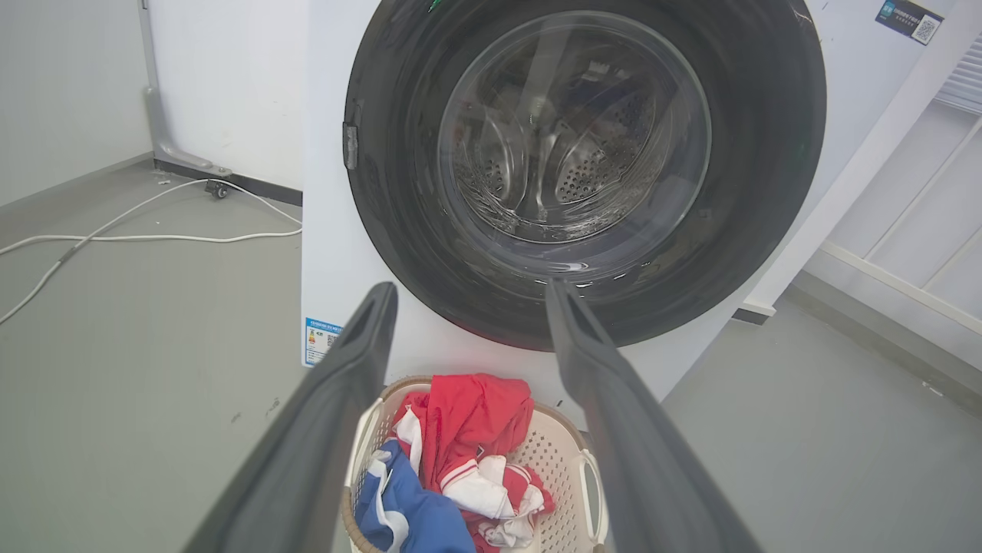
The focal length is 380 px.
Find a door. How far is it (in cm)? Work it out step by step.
Location: (767, 153)
Opposite edges: (347, 175), (812, 175)
Span in pixels = 812 - 347 = 465 px
True span: about 48.7 cm
Distance from the camera = focal length * true span / span in pixels = 380 * 48.7 / 465 = 39.8 cm
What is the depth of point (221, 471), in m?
0.510
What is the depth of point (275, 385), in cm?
64.0
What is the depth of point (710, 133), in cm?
38.5
